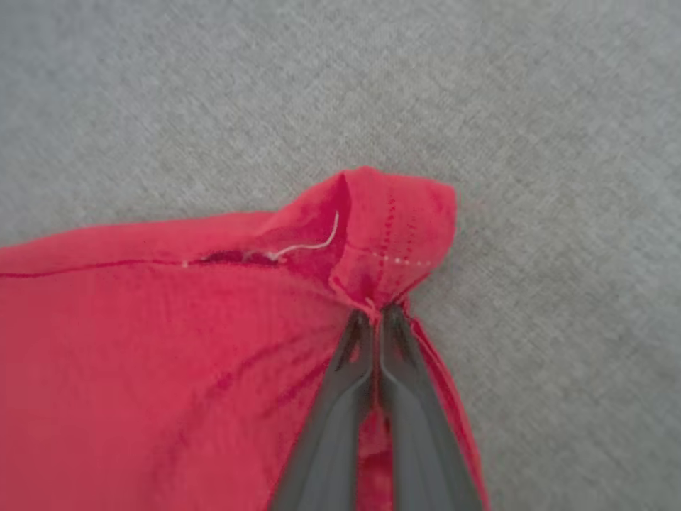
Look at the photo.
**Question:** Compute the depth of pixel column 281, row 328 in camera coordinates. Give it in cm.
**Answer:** The depth of pixel column 281, row 328 is 9.9 cm.

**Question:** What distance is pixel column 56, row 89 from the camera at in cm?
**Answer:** The camera sees pixel column 56, row 89 at a depth of 11.5 cm.

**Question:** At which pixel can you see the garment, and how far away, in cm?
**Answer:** column 128, row 355, 10.6 cm

